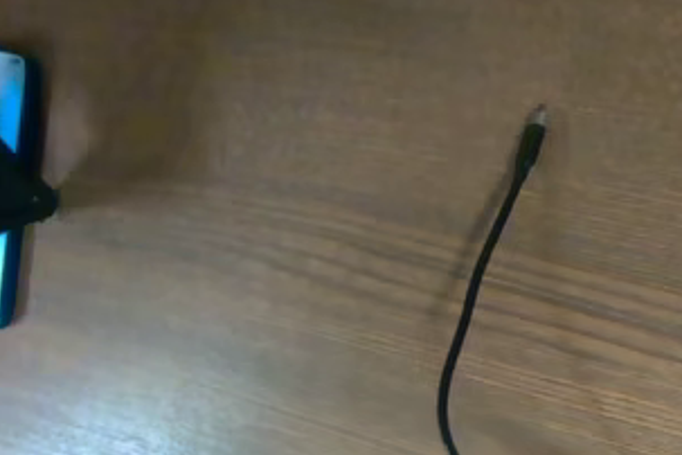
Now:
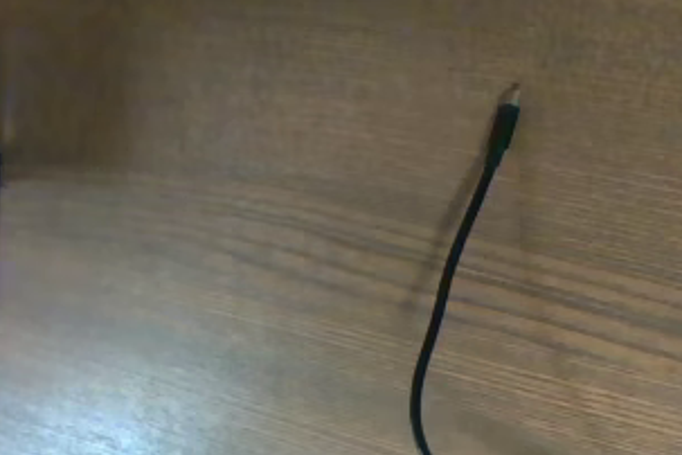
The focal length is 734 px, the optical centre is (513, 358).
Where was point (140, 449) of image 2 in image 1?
[170, 449]
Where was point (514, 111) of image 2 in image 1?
[540, 130]
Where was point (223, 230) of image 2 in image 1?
[259, 239]
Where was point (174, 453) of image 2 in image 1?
[202, 453]
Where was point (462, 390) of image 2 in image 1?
[485, 394]
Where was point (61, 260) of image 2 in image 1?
[101, 266]
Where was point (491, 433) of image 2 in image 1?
[512, 435]
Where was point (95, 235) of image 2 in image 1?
[135, 242]
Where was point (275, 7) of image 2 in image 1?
[317, 32]
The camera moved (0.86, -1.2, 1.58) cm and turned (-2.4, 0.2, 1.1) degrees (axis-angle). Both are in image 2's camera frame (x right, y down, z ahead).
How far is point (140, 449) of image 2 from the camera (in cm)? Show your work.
In image 1: (170, 449)
Lens distortion: small
With the camera's turn undone = (170, 449) rotated by (2.4, -0.2, -1.1) degrees = (170, 425)
Shift in x = 170 - 140 = 30 px
Pixels from centre = 170 - 513 = -343 px
Depth = (focal length × move right - pixels from centre × move ahead) / shift = (734 × 0.86 - (-343) × 1.58) / 30 = (631.24 - (-541.94)) / 30 = 1173.18 / 30 = 39.1 cm
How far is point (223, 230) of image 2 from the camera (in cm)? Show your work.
In image 1: (259, 239)
Lens distortion: small
With the camera's turn undone = (259, 239) rotated by (2.4, -0.2, -1.1) degrees = (252, 212)
Shift in x = 252 - 223 = 29 px
Pixels from centre = 252 - 513 = -261 px
Depth = (focal length × move right - pixels from centre × move ahead) / shift = (734 × 0.86 - (-261) × 1.58) / 29 = (631.24 - (-412.38)) / 29 = 1043.62 / 29 = 36.0 cm
